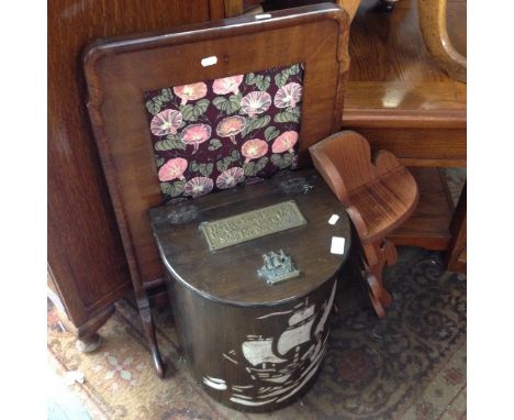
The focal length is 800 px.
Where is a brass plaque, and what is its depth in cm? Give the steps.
Position in the image: (252, 224)
Edges: (205, 236), (301, 212)
Apparent size = √((301 − 205)² + (236 − 212)²) = 99 px
Actual size ≈ 19.4 cm
Distance from the camera = focal length × actual size / apparent size = 800 × 19.4 / 99 = 156.8 cm
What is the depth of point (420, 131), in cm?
170.5
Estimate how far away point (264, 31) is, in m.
1.448
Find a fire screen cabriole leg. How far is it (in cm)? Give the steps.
Position in the image: (151, 334)
Edges: (140, 296), (161, 377)
Apparent size = √((161 − 140)² + (377 − 296)²) = 84 px
Actual size ≈ 19.1 cm
Distance from the camera = focal length × actual size / apparent size = 800 × 19.1 / 84 = 181.9 cm
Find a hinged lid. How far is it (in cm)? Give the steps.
Position in the image: (249, 253)
Edges: (161, 253), (348, 227)
Apparent size = √((348 − 161)² + (253 − 227)²) = 189 px
Actual size ≈ 36.4 cm
Distance from the camera = focal length × actual size / apparent size = 800 × 36.4 / 189 = 154.1 cm
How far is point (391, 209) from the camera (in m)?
1.728
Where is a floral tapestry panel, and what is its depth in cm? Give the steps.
Position in the image: (225, 130)
Edges: (155, 157), (301, 101)
Apparent size = √((301 − 155)² + (157 − 101)²) = 156 px
Actual size ≈ 30.4 cm
Distance from the camera = focal length × actual size / apparent size = 800 × 30.4 / 156 = 155.9 cm
